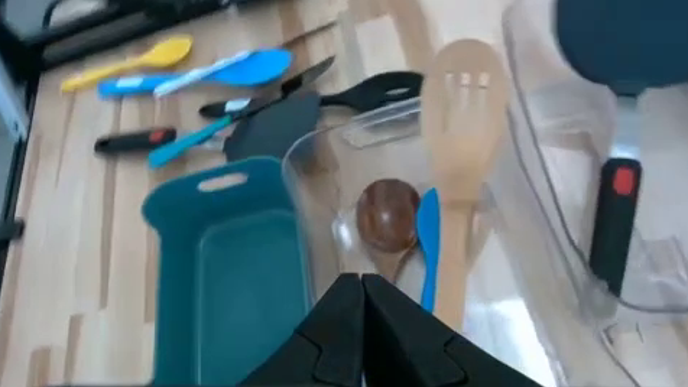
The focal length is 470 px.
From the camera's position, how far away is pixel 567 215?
1.305ft

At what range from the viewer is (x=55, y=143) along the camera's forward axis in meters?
0.58

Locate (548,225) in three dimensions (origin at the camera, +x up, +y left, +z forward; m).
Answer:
(-0.027, -0.169, 0.397)

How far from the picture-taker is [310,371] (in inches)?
2.36

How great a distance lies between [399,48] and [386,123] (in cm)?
9.8

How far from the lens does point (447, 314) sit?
0.33 m

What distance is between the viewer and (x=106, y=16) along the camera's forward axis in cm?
64.6

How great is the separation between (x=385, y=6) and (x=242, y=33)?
0.587 feet

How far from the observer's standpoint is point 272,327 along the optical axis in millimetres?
404

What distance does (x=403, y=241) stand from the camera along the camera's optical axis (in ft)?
1.31

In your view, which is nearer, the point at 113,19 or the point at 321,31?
the point at 321,31

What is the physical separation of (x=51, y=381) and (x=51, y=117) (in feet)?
1.15

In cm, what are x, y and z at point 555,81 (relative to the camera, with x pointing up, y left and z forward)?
(10.5, -19.9, 45.8)

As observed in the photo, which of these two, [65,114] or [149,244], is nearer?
[149,244]

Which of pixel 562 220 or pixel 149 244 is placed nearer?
pixel 562 220

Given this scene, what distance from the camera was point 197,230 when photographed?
448 mm

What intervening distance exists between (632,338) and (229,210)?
0.35 metres

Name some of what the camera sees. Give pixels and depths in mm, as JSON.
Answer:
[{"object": "pale slotted wooden spatula", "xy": [458, 168], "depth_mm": 336}]
